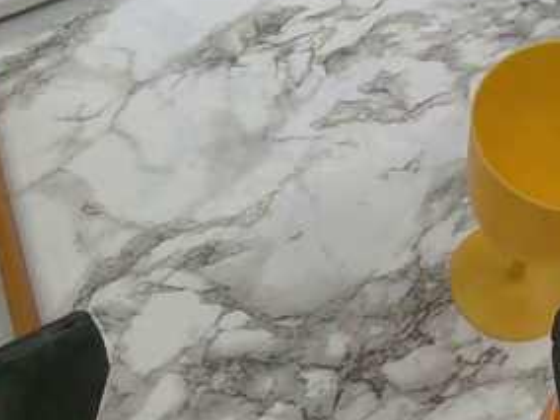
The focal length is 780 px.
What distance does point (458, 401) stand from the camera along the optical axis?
411 millimetres

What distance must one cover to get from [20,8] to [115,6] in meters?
0.072

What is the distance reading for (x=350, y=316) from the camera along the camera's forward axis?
1.448 feet

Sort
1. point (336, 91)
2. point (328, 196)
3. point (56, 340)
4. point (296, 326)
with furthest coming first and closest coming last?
point (336, 91), point (328, 196), point (296, 326), point (56, 340)

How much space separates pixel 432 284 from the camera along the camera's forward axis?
444 mm

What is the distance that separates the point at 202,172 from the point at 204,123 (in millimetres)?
37

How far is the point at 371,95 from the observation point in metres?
0.510

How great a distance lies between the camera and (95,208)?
0.494 meters

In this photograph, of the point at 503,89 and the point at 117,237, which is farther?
the point at 117,237

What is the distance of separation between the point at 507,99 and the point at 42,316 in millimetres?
295

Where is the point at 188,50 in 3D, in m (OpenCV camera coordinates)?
(-0.062, -0.109, 0.544)

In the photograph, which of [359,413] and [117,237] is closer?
[359,413]

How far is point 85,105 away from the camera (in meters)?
0.532

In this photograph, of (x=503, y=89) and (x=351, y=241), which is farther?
(x=351, y=241)

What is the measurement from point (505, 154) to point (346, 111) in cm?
17.6

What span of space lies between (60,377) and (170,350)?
0.319m

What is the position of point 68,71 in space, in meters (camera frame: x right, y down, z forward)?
(-0.143, -0.094, 0.547)

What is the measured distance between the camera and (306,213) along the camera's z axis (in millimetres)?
475

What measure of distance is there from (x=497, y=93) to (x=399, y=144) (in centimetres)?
17.4

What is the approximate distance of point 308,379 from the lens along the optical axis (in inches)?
16.81

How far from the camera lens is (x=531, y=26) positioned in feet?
1.711

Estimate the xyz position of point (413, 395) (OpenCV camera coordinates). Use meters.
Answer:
(0.073, 0.101, 0.415)

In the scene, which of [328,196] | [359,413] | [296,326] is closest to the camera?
[359,413]
